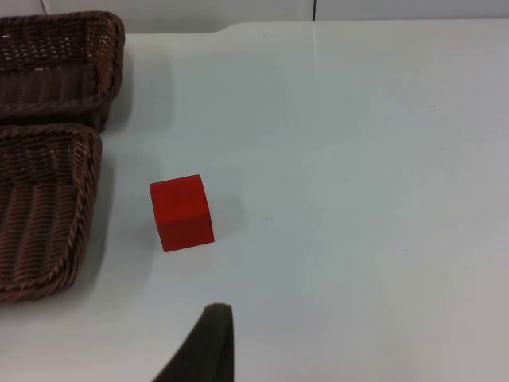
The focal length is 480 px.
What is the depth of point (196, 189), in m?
0.45
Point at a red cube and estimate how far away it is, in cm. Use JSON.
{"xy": [181, 212], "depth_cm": 43.3}
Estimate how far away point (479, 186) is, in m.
0.51
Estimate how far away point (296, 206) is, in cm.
49.7
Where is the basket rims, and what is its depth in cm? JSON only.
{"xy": [56, 134], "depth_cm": 48.0}
